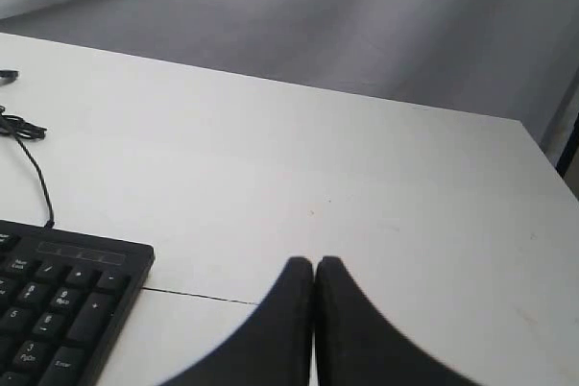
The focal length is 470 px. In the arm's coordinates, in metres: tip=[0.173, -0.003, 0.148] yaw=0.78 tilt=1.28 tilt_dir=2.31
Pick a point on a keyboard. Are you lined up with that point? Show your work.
Keyboard: at (69, 284)
Where the gripper would land if lowered vertically: below the image
Gap right in the image: about -0.124 m
Gap up in the image: about 0.122 m
Image right, in the arm's axes = (cos(yaw), sin(yaw)) = (cos(0.78), sin(0.78)) = (0.711, 0.703)
Image up, in the arm's axes = (-sin(yaw), cos(yaw)) = (-0.703, 0.711)
Move = gap right * image right + gap up * image up = -0.124 * (0.711, 0.703) + 0.122 * (-0.703, 0.711) = (-0.174, 0.000) m
Goal = tip + move = (0.173, -0.003) + (-0.174, 0.000) = (-0.001, -0.003) m
Length of the move = sqrt((-0.174)^2 + 0.000^2) = 0.174 m
Lined up (within 0.02 m)? 0.174 >= 0.02, so no
